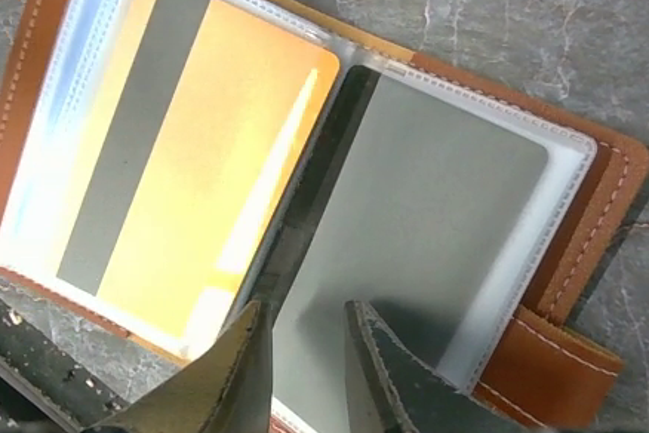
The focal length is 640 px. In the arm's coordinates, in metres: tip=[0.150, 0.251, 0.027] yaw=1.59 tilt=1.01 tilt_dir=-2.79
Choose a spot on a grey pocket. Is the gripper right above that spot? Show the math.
Grey pocket: pixel (311, 328)
Going straight down, the gripper lands at: (323, 312)
Error right in the picture ≈ -0.004 m
Error up in the picture ≈ -0.005 m
Picture right, in the arm's axes = (cos(yaw), sin(yaw)) = (cos(1.59), sin(1.59)) = (-0.019, 1.000)
Picture up, in the arm's axes = (-sin(yaw), cos(yaw)) = (-1.000, -0.019)
Move = error right × picture right + error up × picture up = -0.004 × (-0.019, 1.000) + (-0.005) × (-1.000, -0.019) = (0.005, -0.004) m
Goal = tip + move = (0.150, 0.251) + (0.005, -0.004) = (0.155, 0.247) m
Length of the move = √(0.005² + (-0.004)²) = 0.006 m
Lined up (within 0.02 m)? 0.006 < 0.02, so yes
